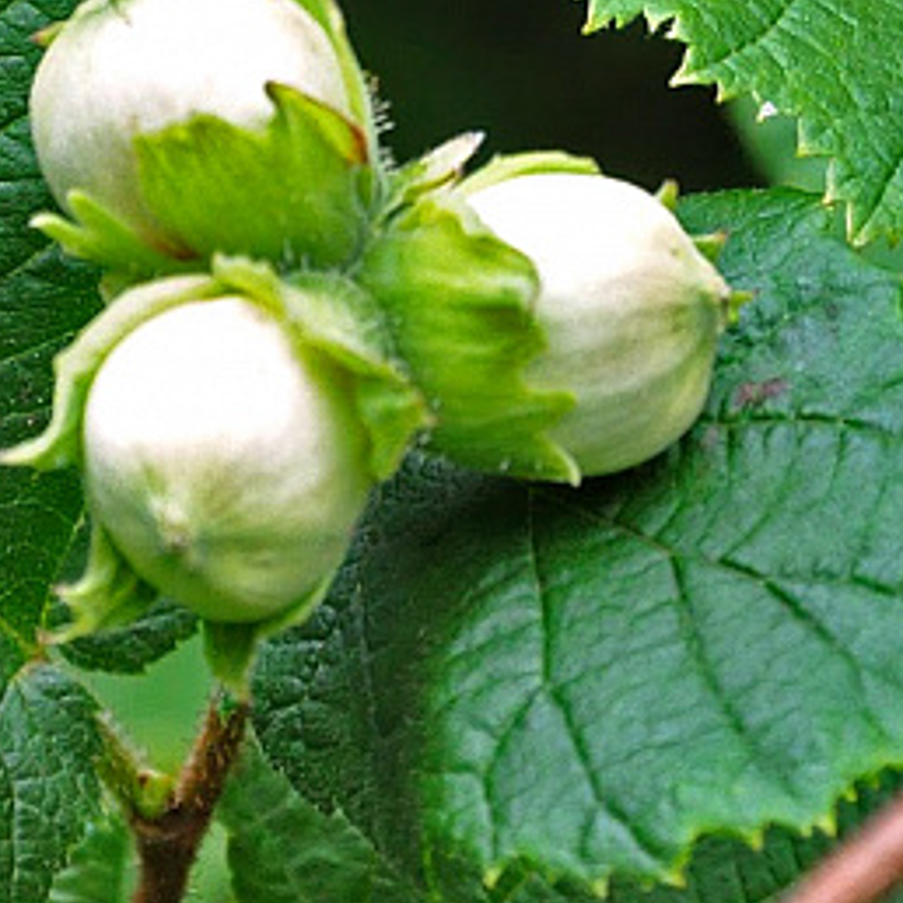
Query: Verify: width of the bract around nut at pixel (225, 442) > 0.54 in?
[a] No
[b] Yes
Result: b
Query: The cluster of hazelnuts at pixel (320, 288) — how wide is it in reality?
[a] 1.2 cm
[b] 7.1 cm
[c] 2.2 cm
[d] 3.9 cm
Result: d
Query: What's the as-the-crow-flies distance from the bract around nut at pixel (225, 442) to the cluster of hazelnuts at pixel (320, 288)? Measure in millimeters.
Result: 14 mm
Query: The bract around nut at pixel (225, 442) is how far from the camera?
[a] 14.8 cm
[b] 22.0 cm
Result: b
